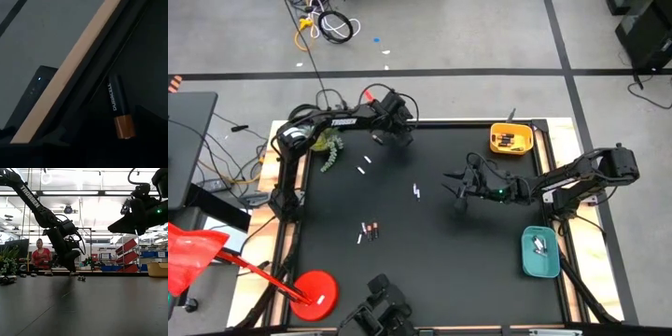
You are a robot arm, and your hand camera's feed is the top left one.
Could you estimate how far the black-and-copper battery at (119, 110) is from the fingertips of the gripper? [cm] ~1.0 centimeters
